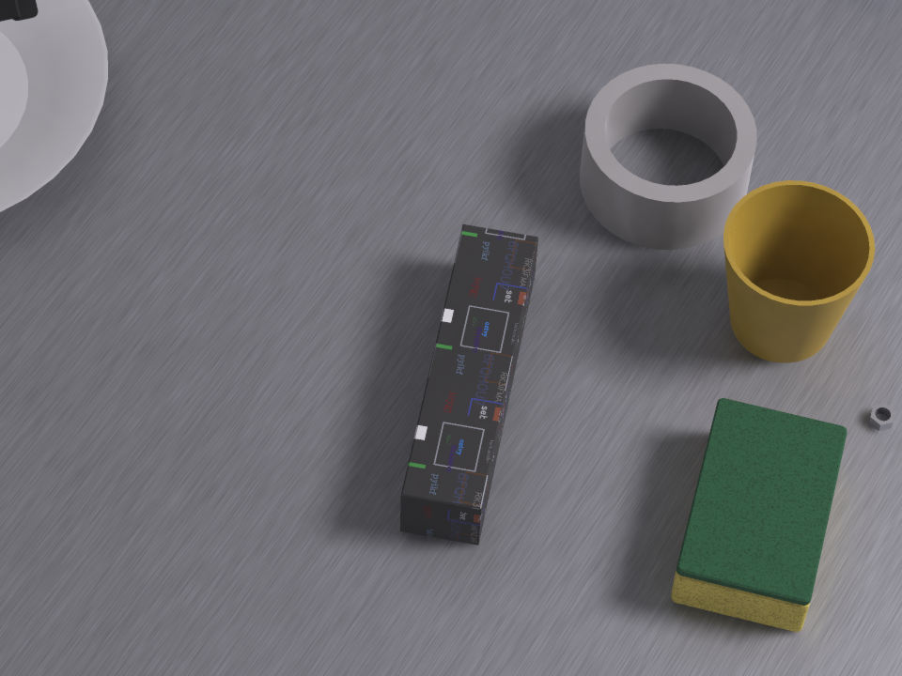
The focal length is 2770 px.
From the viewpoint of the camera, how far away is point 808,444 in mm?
1493

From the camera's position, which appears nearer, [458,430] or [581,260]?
[458,430]

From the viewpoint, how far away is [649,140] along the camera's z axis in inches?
64.82

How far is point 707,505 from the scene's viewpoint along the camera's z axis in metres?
1.47

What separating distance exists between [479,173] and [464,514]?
0.816ft

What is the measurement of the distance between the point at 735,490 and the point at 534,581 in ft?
0.39

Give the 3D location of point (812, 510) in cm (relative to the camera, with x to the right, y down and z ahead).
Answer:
(19.2, 9.1, 147.1)

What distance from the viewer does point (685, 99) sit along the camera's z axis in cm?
162.4

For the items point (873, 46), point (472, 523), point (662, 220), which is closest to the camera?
point (472, 523)

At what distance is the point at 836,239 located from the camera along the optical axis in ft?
5.08

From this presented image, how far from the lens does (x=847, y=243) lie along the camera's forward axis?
154.2 centimetres

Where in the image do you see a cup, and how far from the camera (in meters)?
(795,264), 1.581 meters

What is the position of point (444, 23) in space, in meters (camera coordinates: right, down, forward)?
(-0.004, -0.192, 1.690)

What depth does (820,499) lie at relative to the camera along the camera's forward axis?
1.48m

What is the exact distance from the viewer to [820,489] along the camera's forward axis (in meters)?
1.48

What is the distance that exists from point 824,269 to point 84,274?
0.42m

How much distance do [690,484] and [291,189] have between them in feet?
0.97
